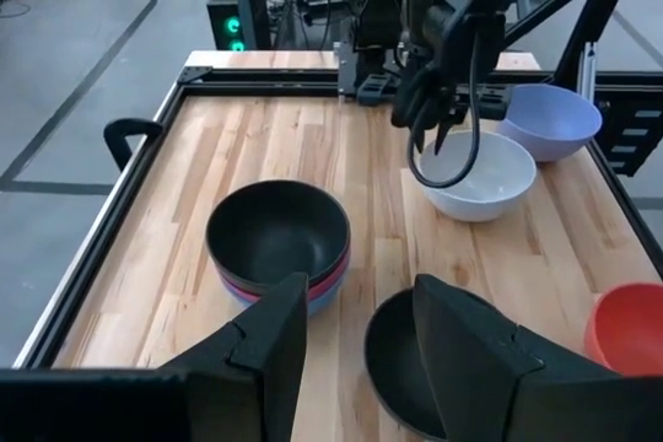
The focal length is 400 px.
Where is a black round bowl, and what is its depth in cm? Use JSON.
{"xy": [278, 226], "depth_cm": 49.4}
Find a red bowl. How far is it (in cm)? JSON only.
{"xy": [655, 324], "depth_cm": 41.7}
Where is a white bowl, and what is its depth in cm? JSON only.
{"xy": [474, 201], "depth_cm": 48.9}
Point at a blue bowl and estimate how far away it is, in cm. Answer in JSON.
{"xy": [322, 301], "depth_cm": 42.2}
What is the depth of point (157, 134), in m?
0.689
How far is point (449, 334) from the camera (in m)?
0.082
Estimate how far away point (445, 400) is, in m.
0.086
